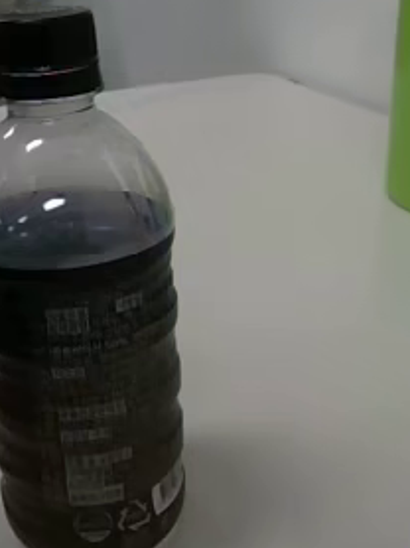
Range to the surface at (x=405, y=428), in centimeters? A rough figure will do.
34 centimeters
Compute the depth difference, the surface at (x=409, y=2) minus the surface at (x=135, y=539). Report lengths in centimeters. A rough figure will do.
29 centimeters
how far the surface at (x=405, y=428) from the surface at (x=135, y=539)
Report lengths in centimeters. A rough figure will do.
14 centimeters
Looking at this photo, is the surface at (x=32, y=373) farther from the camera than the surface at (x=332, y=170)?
no
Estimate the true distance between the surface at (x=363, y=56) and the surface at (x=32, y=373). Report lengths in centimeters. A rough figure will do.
72 centimeters
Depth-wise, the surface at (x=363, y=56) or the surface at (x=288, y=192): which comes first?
the surface at (x=288, y=192)
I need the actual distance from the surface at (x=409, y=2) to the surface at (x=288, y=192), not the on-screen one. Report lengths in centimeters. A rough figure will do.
16 centimeters
